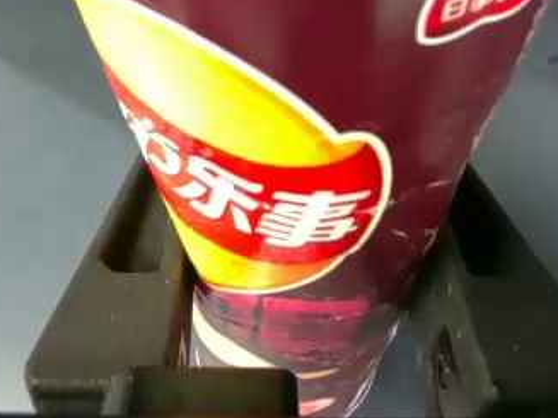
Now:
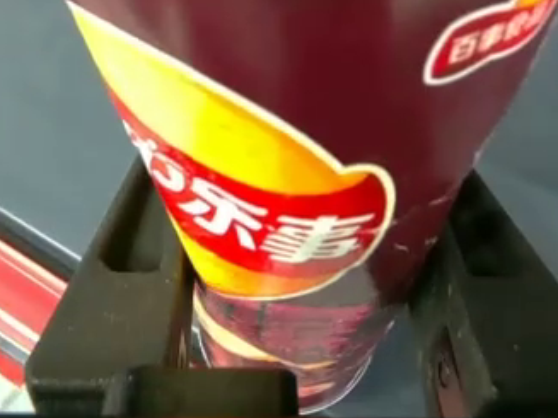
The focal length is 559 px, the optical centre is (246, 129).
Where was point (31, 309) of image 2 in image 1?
out of view
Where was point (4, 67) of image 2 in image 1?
out of view
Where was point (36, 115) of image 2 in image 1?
out of view
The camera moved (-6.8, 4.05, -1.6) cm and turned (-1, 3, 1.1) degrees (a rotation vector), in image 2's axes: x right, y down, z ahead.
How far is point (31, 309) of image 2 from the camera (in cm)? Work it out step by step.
In image 1: out of view, so can't triangulate
Estimated depth ≈ 22.6 cm
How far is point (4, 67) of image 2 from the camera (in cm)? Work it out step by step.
In image 1: out of view, so can't triangulate
Estimated depth ≈ 27.9 cm
